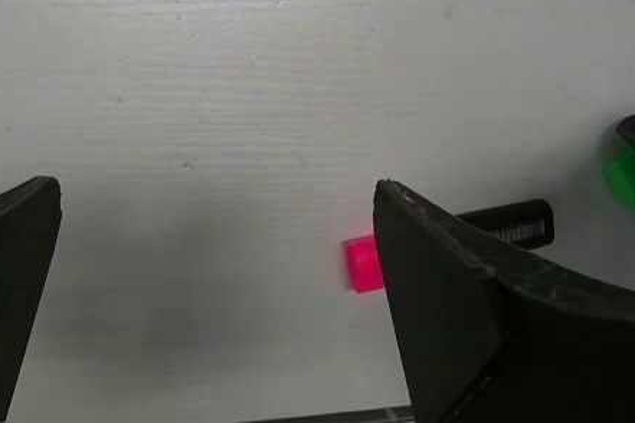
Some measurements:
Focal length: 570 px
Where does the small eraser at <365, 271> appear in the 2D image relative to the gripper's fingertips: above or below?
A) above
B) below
B) below
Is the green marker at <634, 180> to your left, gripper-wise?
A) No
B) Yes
A) No
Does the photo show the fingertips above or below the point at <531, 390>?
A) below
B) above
B) above
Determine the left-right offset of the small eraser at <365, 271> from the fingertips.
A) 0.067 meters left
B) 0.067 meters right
B) 0.067 meters right
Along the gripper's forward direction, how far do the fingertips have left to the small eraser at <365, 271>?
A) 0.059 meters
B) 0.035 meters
B) 0.035 meters
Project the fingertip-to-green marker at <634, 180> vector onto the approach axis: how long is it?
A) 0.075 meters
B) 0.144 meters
A) 0.075 meters
